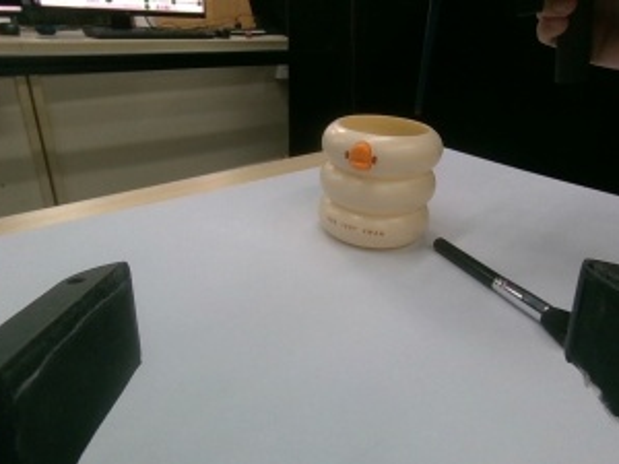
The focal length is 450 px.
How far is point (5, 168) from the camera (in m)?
1.29
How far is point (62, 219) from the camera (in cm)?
46.6
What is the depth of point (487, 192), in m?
0.53
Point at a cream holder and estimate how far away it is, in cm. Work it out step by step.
Location: (378, 180)
Edge pixels: (320, 178), (433, 185)
Apparent size = sqrt((433 - 320)**2 + (185 - 178)**2) = 113 px
Physical size ~ 9.6 cm
Depth = focal length * physical size / apparent size = 450 * 9.6 / 113 = 38.2 cm
